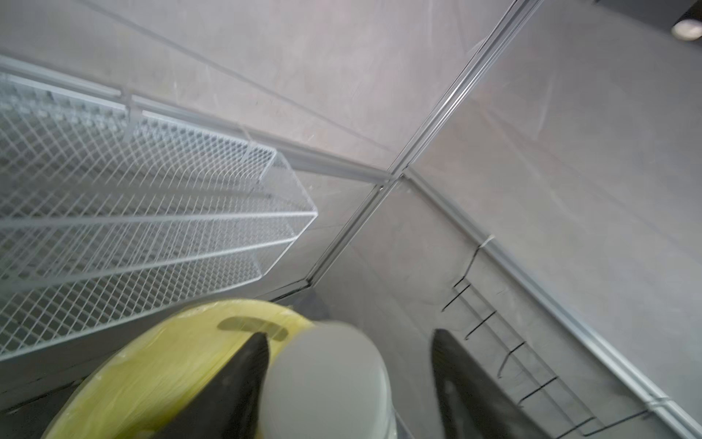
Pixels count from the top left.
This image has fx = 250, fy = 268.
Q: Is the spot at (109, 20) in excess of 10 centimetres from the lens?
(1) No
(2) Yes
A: 2
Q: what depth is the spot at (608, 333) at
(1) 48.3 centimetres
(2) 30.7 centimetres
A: 1
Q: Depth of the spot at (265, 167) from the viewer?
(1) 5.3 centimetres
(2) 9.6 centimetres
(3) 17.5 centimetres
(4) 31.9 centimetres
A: 4
